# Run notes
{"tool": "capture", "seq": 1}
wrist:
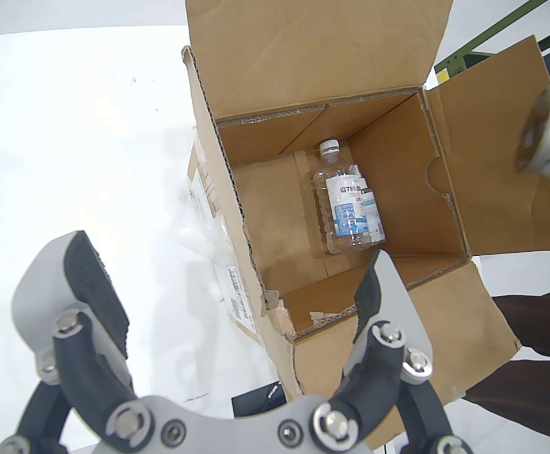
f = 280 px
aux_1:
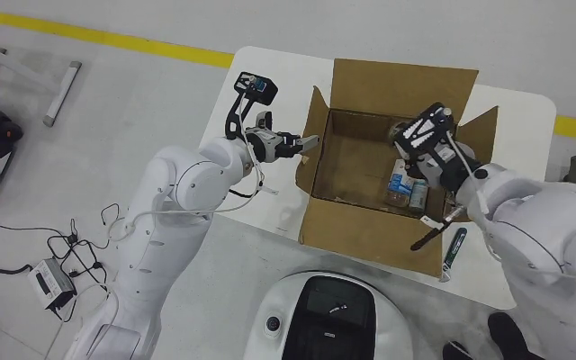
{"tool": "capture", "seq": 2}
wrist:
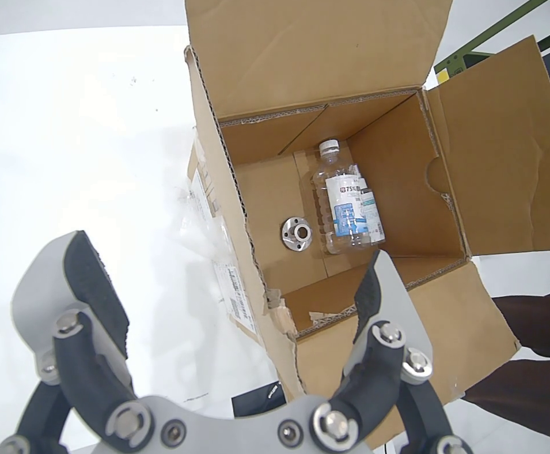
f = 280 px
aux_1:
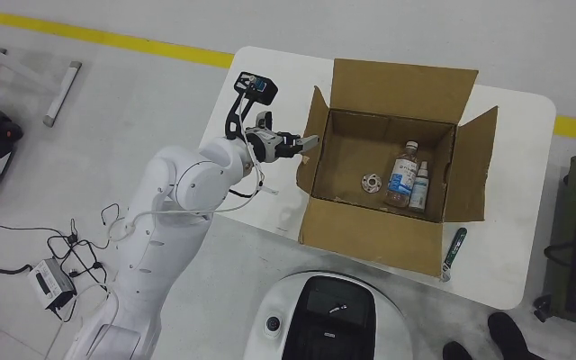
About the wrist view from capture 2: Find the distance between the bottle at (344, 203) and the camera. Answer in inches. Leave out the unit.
17.2
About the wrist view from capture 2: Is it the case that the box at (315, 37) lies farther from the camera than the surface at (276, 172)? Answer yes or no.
No.
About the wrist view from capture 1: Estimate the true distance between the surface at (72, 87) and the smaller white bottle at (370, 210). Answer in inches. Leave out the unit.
19.5
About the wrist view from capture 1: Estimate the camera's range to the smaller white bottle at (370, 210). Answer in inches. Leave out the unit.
18.9
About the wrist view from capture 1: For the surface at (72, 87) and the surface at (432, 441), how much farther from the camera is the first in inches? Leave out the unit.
11.4
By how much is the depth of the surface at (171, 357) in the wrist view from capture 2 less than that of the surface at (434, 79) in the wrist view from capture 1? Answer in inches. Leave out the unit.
10.7
